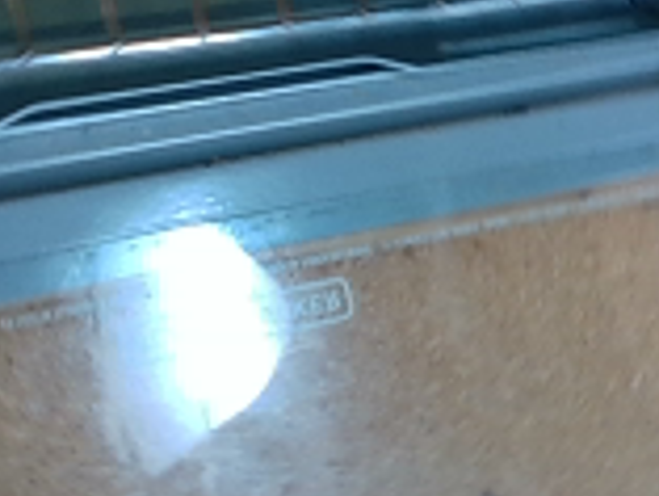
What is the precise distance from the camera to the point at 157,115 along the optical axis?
310 millimetres

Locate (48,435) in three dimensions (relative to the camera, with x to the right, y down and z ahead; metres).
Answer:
(-0.079, 0.052, 0.364)

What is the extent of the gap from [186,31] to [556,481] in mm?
199

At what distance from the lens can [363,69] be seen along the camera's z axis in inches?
12.83

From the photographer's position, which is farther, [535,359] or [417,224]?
[535,359]

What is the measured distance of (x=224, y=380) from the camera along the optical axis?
1.249ft

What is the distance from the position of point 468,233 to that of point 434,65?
0.097 metres

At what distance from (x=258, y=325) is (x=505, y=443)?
0.085 m

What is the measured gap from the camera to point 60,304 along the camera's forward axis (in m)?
0.312

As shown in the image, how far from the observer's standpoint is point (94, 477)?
363mm

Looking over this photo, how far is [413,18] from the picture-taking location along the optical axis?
0.929 ft

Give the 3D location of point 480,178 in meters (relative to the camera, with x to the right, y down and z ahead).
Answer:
(0.041, -0.019, 0.345)

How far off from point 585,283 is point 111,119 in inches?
7.18

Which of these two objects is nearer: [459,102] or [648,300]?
[459,102]

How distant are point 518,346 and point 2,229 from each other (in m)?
0.173

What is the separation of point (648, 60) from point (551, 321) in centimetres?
9.8

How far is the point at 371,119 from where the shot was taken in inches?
13.03

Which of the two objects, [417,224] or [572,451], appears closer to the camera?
[417,224]

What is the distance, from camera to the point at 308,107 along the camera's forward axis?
322 mm

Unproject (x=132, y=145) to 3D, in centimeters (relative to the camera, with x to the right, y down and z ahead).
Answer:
(-4.7, -2.5, 30.9)

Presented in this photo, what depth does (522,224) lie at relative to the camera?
42.2 centimetres
